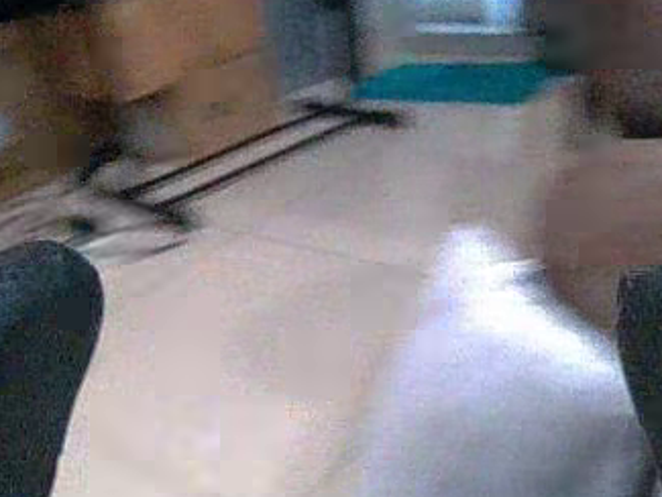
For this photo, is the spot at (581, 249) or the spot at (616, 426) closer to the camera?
The closer one is the spot at (616, 426).
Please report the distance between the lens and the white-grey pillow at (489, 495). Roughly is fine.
About 0.53 metres.
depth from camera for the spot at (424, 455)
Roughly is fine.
It's roughly 0.58 metres from the lens.
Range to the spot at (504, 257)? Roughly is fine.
That's 0.65 metres.
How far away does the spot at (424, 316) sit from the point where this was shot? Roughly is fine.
The spot at (424, 316) sits about 0.65 metres away.
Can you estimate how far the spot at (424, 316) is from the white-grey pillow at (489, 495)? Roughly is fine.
0.16 metres or so.
